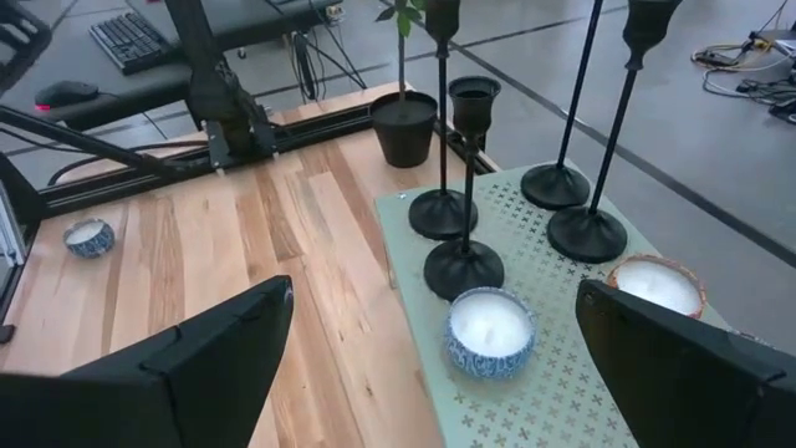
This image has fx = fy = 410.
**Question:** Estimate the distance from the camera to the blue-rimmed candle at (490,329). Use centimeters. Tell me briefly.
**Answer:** Around 28 cm.

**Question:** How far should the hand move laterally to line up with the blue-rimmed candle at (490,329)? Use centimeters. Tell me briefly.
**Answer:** For the blue-rimmed candle at (490,329): 5 cm to the right.

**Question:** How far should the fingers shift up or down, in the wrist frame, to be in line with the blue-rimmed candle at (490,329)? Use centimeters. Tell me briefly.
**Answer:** Just 11 cm down.

